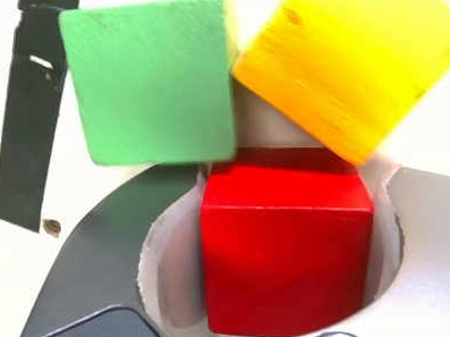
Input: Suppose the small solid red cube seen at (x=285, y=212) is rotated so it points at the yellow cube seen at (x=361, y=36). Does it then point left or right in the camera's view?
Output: Right
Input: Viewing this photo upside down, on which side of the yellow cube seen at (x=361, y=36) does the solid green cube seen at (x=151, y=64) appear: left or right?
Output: Right
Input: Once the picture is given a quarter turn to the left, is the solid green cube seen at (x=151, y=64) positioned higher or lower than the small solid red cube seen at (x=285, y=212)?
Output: Lower
